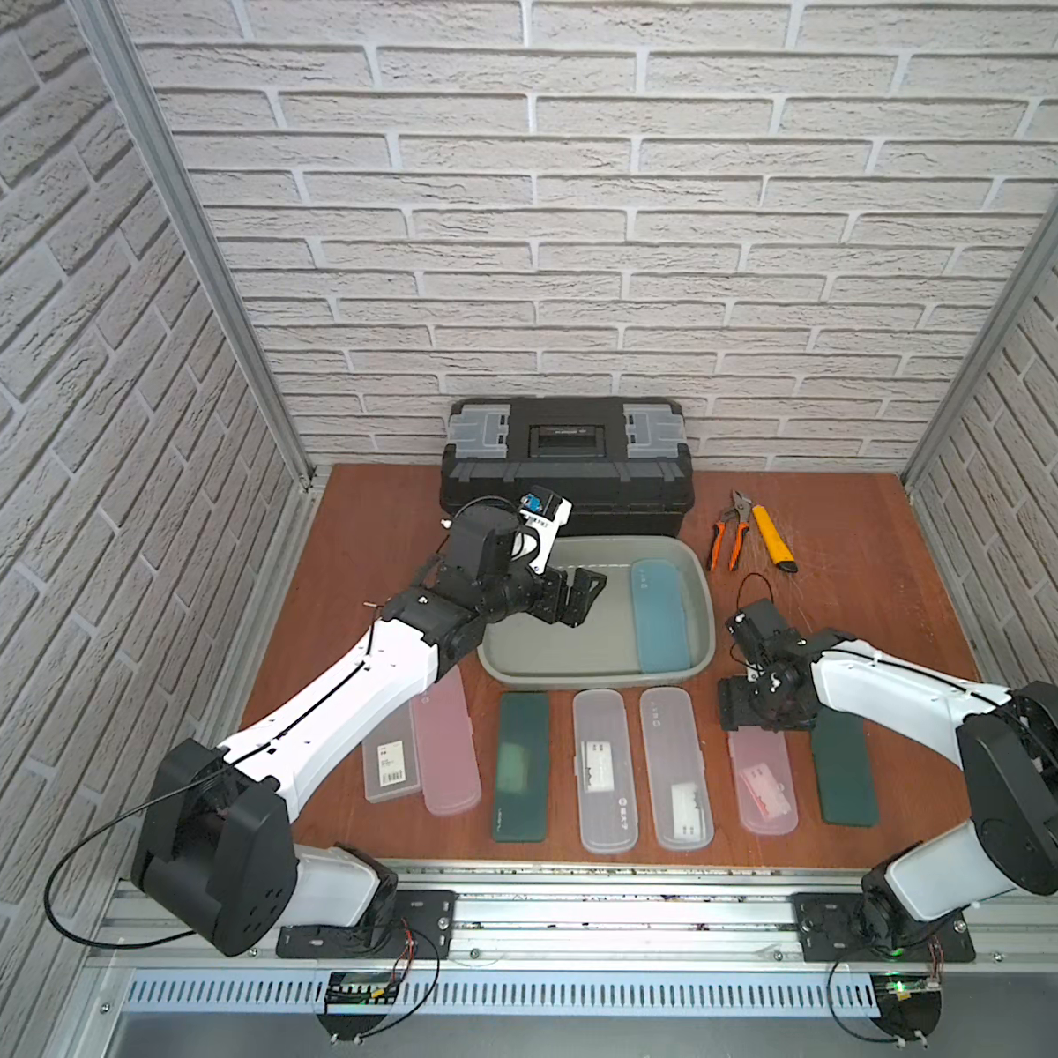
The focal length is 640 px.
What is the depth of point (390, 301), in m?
0.999
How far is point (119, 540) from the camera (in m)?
0.766
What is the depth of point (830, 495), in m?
1.212
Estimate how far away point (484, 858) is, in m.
0.815
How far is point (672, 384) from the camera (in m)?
1.120
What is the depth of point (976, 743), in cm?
46.2
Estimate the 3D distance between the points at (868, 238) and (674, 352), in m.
0.322
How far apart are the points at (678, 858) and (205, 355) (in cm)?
96.9
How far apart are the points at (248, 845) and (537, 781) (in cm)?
49.8
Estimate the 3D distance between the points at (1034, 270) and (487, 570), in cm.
90.4
